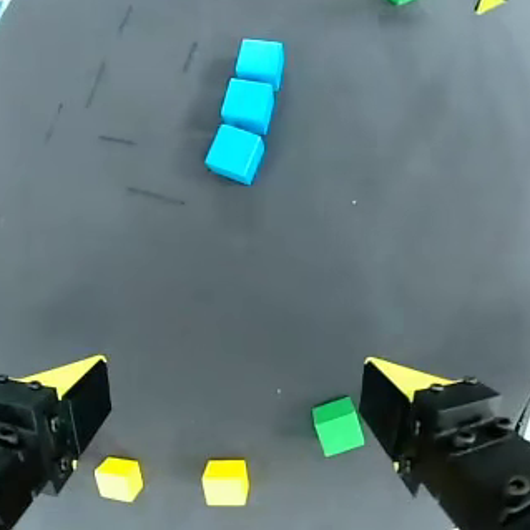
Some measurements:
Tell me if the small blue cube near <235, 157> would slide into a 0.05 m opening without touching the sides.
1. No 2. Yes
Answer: 2. Yes
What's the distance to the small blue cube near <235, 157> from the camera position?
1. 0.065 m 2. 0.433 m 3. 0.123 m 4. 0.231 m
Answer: 4. 0.231 m
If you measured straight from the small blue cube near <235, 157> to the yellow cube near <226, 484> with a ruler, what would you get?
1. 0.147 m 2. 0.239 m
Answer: 2. 0.239 m
